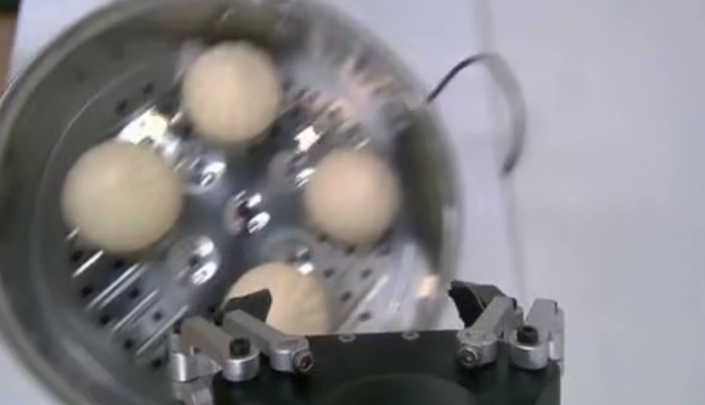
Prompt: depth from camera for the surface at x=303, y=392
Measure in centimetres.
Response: 13.6

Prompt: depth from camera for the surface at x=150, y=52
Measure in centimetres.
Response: 32.0

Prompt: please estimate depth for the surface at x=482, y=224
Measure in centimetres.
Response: 58.7

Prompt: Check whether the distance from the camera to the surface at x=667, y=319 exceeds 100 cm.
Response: no

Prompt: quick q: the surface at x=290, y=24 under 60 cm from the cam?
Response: yes

